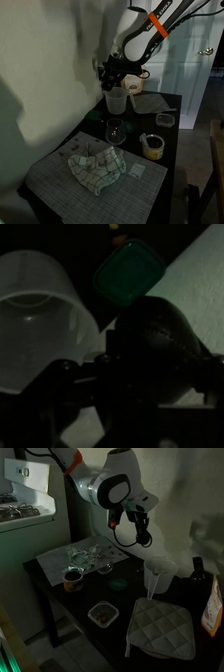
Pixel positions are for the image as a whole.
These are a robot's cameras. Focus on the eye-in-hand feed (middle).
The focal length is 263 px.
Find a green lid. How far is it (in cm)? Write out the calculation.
Location: (129, 273)
Endpoints: (106, 296), (152, 249)
Apparent size = √((152 - 106)² + (296 - 249)²) = 66 px
Actual size ≈ 9.0 cm
Depth = focal length · actual size / apparent size = 263 · 9.0 / 66 = 35.9 cm
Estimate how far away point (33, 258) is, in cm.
28.4
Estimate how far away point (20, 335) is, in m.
0.36
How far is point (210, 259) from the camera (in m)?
0.37
